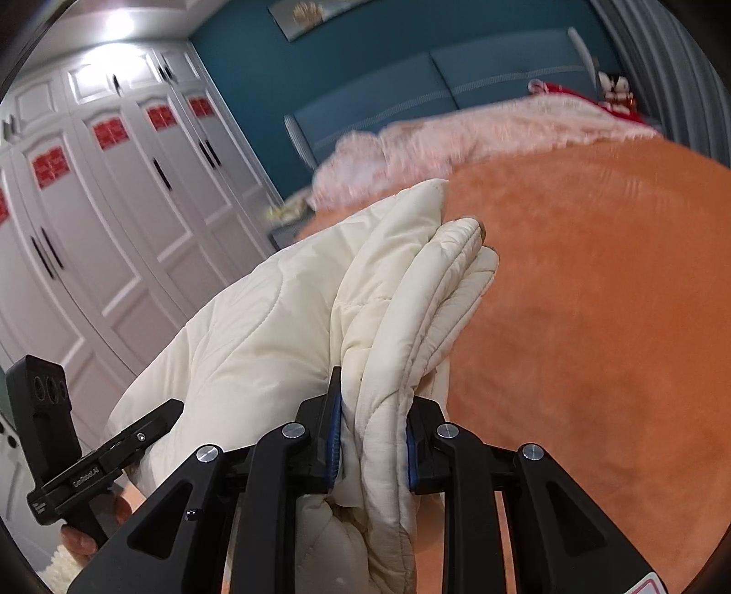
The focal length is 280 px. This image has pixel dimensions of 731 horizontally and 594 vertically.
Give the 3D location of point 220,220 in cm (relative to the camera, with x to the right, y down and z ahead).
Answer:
(-87.0, -50.7, 146.4)

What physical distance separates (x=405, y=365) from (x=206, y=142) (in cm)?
198.9

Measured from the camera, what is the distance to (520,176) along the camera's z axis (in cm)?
65.8

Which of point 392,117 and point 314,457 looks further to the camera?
point 392,117

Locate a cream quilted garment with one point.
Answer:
(283, 320)

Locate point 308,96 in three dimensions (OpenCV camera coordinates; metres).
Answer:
(-0.371, -1.324, 1.396)

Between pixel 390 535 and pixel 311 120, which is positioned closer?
pixel 390 535

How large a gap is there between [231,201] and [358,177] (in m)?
0.92

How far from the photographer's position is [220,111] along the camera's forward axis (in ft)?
4.92

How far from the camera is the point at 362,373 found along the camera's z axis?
100 mm

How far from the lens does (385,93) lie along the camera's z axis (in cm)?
124.2

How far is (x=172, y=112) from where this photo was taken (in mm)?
1109

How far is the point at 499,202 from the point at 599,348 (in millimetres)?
473

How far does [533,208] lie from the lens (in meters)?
0.49

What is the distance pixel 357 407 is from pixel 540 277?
1.154 feet

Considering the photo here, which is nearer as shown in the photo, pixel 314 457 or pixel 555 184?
pixel 314 457

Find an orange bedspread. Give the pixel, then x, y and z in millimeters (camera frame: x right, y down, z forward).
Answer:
(594,320), at (254, 16, 239)

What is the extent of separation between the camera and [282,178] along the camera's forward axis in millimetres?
1854

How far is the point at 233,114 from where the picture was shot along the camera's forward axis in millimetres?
1577
